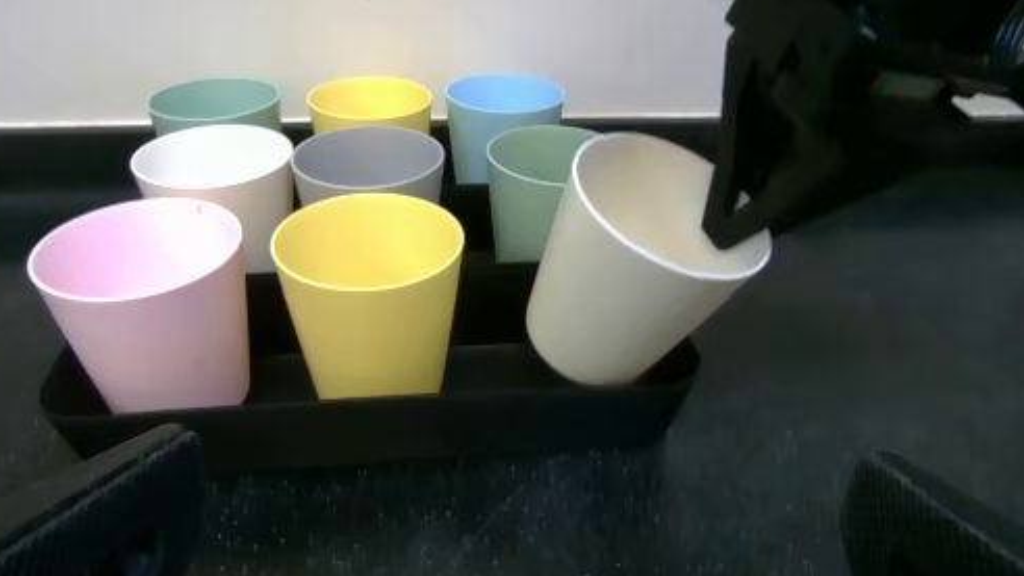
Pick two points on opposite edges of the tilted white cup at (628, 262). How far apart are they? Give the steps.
Actual size ≈ 6.9 cm
Edge pixels: (564, 191), (691, 332)
Apparent size = √((691 - 564)² + (332 - 191)²) = 190 px
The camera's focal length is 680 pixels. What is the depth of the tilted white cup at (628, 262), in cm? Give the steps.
Depth = focal length · actual size / apparent size = 680 · 6.9 / 190 = 24.7 cm
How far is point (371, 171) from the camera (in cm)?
36.3
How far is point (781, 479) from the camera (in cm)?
28.3
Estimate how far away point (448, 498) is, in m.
0.270
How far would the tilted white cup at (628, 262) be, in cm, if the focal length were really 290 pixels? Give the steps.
Depth = focal length · actual size / apparent size = 290 · 6.9 / 190 = 10.5 cm
